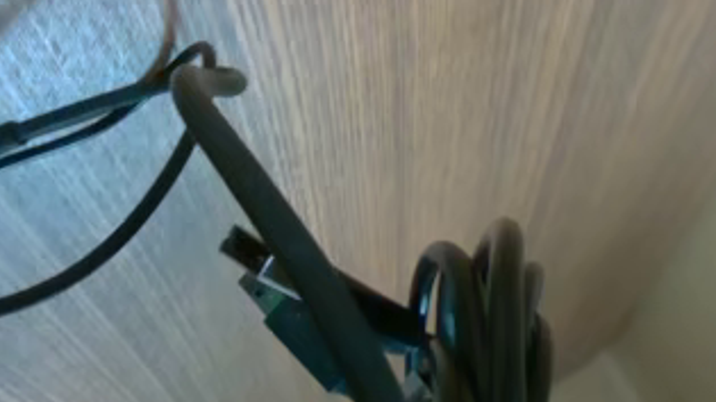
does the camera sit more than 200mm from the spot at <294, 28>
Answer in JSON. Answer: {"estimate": true}
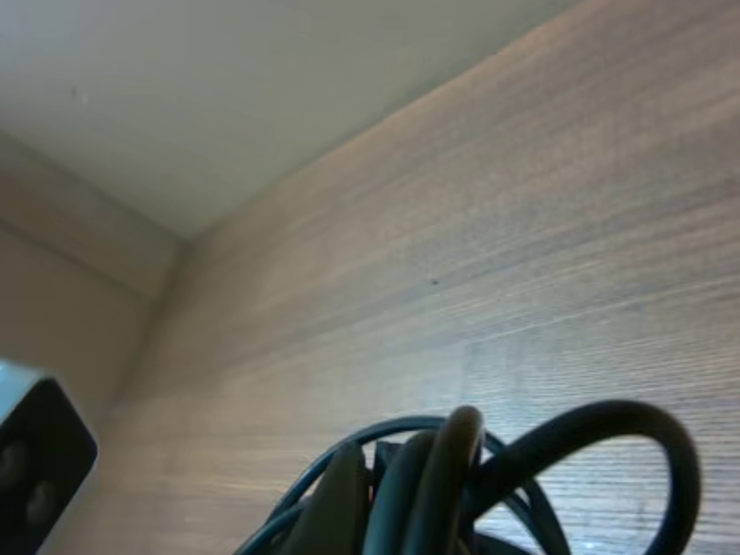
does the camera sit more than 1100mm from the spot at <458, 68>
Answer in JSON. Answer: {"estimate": false}
